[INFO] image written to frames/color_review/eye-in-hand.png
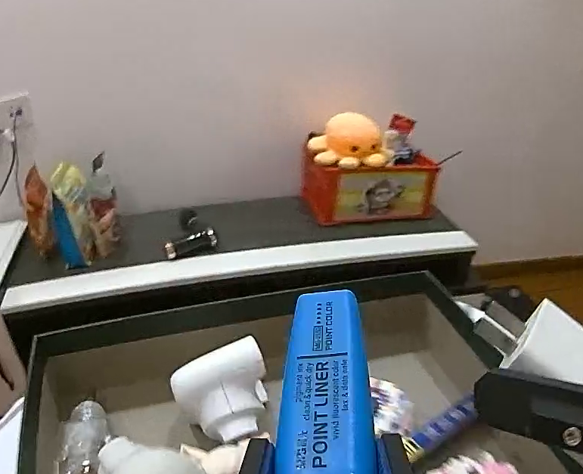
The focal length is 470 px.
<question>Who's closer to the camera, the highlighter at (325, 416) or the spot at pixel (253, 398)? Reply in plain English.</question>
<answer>Looks like the highlighter at (325, 416).</answer>
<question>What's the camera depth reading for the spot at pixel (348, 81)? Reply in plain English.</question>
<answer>Somewhere near 1256 millimetres.</answer>
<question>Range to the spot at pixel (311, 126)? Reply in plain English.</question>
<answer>It's 1291 millimetres away.</answer>
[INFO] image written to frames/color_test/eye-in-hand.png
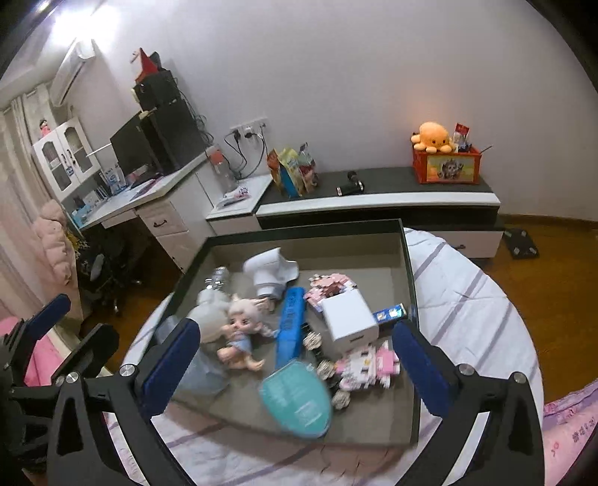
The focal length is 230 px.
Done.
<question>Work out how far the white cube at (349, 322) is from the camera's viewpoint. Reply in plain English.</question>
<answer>Estimated at 183 millimetres.</answer>
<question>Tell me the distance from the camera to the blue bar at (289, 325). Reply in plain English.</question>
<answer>Close to 235 millimetres.</answer>
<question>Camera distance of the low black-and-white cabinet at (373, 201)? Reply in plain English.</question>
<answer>Close to 905 millimetres.</answer>
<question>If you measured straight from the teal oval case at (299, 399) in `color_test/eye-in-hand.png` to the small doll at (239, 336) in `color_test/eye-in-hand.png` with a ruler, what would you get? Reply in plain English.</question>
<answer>Close to 90 millimetres.</answer>
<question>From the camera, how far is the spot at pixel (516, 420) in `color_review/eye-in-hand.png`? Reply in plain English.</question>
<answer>It's 111 millimetres away.</answer>
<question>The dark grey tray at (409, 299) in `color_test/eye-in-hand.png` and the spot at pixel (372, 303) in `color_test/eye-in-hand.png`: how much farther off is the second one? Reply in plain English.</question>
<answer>Around 51 millimetres deeper.</answer>
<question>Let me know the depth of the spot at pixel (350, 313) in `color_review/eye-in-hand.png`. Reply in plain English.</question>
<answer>Roughly 145 millimetres.</answer>
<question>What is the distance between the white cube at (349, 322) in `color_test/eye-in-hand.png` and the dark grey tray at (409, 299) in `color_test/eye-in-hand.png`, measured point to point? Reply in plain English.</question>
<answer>I get 62 millimetres.</answer>
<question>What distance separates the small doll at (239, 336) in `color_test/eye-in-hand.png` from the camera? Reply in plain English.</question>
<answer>About 218 millimetres from the camera.</answer>
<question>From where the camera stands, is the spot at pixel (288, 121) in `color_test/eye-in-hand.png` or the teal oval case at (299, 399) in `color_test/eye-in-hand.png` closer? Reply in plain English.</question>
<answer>The teal oval case at (299, 399) in `color_test/eye-in-hand.png`, by the look of it.</answer>
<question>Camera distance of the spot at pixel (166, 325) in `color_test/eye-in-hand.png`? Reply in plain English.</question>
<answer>It's 219 millimetres away.</answer>
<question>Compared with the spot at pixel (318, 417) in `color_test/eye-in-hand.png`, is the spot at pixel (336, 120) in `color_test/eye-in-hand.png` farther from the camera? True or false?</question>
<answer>true</answer>
